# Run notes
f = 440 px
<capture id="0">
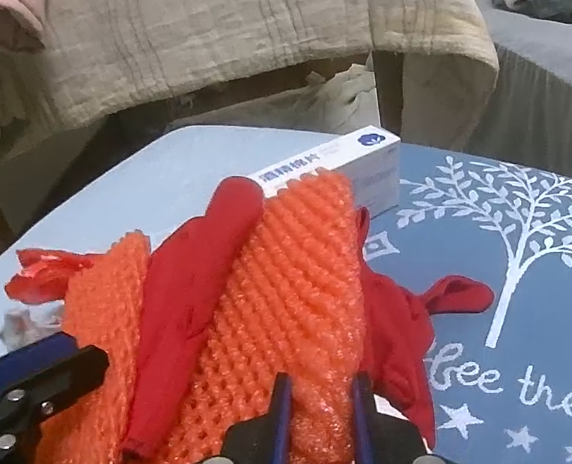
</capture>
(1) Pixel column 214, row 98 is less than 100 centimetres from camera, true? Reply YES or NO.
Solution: NO
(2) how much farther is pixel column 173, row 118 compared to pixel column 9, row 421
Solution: roughly 210.9 centimetres
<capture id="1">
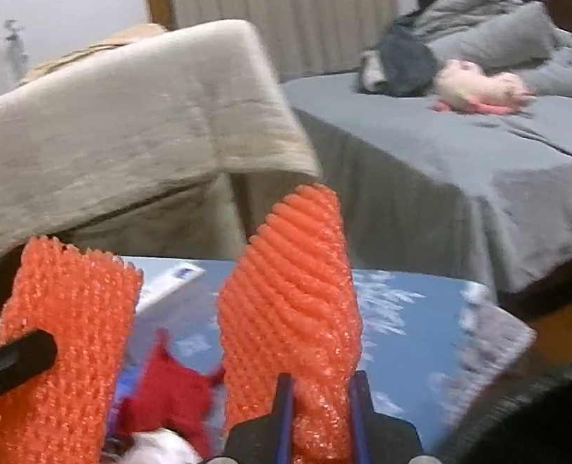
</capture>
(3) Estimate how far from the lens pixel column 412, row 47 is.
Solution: roughly 159.0 centimetres
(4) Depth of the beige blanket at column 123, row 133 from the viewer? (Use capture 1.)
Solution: roughly 69.6 centimetres
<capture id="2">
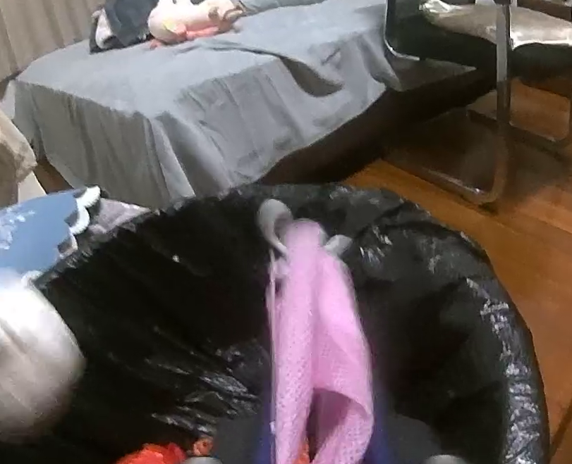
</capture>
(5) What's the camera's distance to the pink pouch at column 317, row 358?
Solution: roughly 9.8 centimetres
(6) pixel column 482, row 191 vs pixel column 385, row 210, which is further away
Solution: pixel column 482, row 191
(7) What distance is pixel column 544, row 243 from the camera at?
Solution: roughly 96.1 centimetres
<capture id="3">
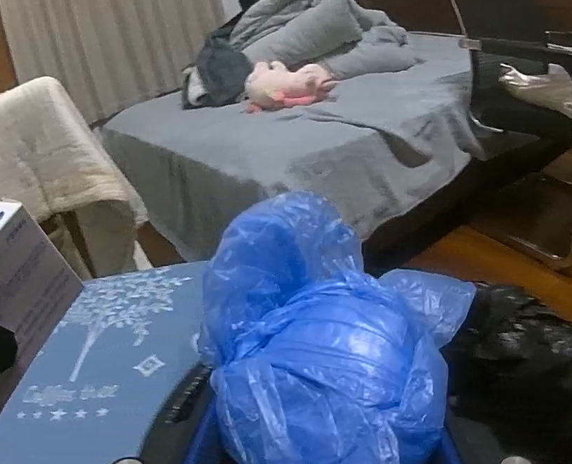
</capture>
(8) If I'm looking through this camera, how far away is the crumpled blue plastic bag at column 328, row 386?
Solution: roughly 8.9 centimetres
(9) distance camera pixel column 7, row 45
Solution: roughly 209.4 centimetres
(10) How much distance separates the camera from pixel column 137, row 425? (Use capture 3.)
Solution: roughly 32.6 centimetres
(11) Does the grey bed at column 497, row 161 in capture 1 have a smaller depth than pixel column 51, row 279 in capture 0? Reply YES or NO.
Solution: NO
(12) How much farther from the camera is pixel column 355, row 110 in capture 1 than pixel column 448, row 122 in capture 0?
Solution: 80.8 centimetres
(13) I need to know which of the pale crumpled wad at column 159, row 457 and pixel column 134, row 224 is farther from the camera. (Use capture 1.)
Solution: pixel column 134, row 224
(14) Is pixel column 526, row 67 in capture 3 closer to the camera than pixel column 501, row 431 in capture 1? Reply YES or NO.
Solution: NO
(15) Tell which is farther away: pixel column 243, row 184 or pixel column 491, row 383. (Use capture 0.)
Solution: pixel column 243, row 184
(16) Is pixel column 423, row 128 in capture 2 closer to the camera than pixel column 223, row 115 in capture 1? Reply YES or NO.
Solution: NO
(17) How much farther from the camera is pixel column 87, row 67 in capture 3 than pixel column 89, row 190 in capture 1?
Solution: 170.4 centimetres
